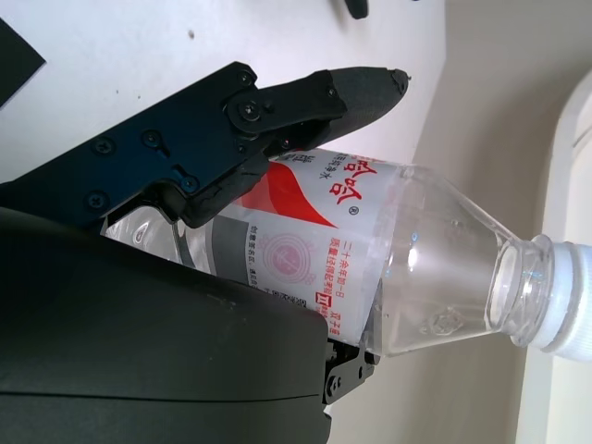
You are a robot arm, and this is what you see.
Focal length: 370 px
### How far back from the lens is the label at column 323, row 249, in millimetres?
About 94 millimetres from the camera.

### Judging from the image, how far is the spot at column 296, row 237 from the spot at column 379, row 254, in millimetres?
I'd say 22 millimetres.

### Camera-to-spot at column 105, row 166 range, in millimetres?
The spot at column 105, row 166 sits about 67 millimetres away.

